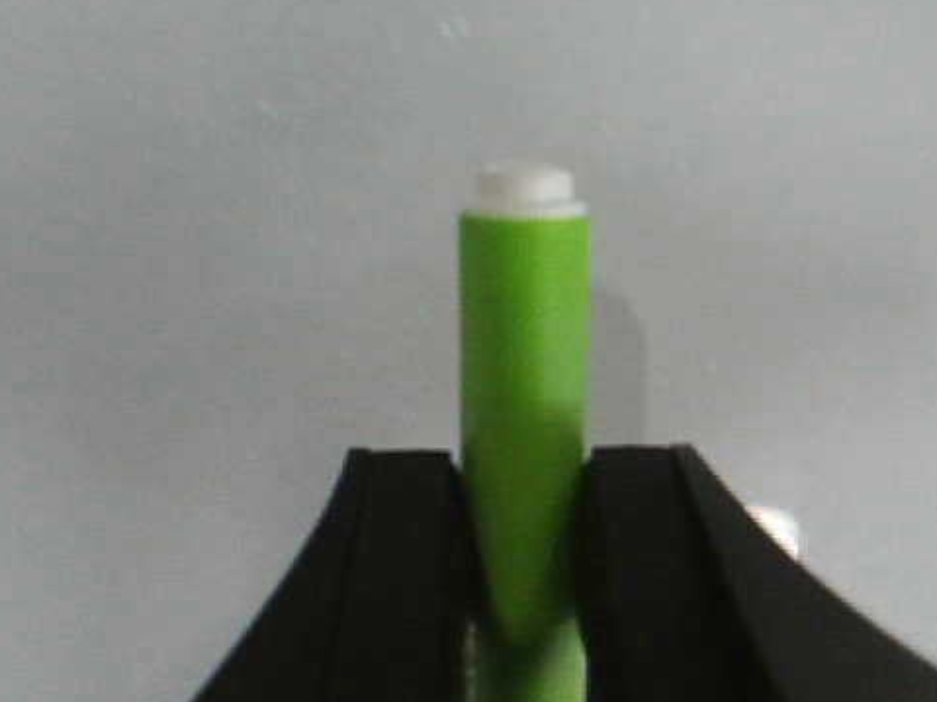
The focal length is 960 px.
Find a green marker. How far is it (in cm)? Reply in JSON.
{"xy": [523, 229], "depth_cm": 9.9}
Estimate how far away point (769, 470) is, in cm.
14.3
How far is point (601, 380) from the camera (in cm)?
14.1
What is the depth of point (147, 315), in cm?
14.2
